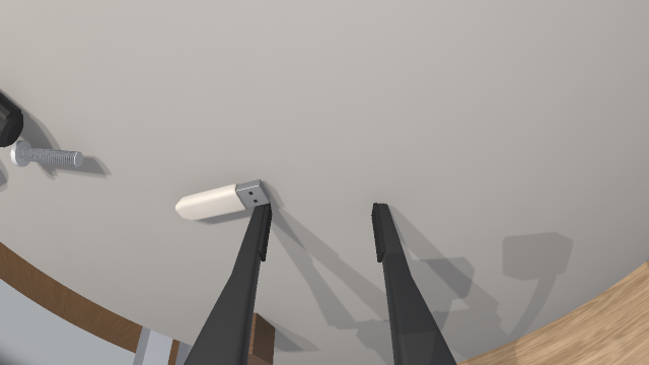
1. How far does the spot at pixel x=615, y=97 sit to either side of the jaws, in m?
right 0.156m
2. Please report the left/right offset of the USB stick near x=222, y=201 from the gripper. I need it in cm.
left 4.7cm
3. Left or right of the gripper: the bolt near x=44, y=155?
left
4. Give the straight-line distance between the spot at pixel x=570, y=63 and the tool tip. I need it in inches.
5.5in
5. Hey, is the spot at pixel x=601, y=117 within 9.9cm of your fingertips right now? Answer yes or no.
no
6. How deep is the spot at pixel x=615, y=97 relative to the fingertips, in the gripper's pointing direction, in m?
0.006m
